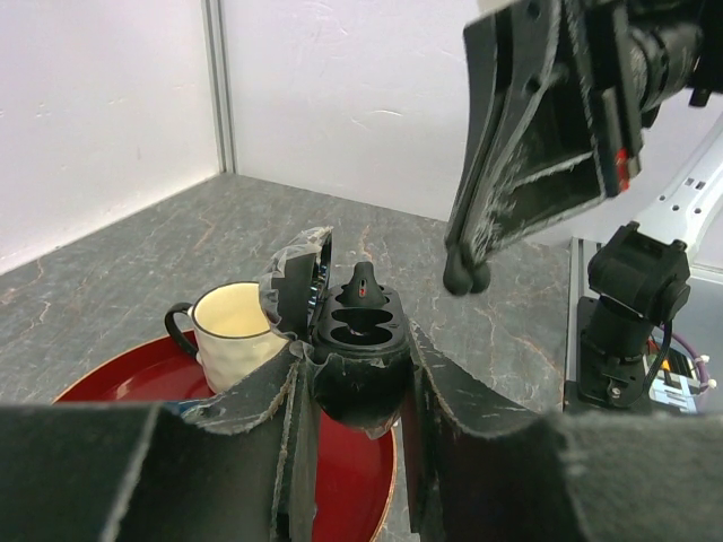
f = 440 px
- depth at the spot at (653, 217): 44.7 cm.
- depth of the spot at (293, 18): 78.5 cm.
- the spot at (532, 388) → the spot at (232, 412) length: 45.6 cm.
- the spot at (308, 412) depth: 7.5 cm.
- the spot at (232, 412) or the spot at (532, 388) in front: The spot at (232, 412).
